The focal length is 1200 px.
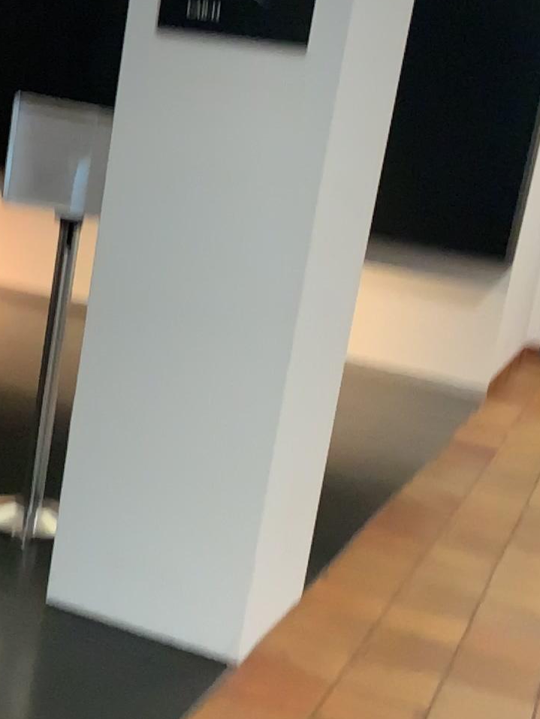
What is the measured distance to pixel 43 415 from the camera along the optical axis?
3.88 meters

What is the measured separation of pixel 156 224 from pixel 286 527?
91 centimetres

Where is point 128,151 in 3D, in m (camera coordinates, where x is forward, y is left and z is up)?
(3.09, 0.36, 0.54)

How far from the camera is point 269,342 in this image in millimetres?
3042

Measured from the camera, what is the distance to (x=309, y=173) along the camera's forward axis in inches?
116

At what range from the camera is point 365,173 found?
3292mm

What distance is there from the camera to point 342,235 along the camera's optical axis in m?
3.10

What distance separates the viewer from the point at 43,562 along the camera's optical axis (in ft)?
11.3

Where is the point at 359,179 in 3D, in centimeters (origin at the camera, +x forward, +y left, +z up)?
(321, -24, 48)

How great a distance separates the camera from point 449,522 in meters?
4.44

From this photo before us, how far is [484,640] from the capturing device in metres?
3.45

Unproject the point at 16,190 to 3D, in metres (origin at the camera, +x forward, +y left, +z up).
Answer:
(3.82, 0.82, 0.54)

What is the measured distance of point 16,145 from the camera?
378 centimetres
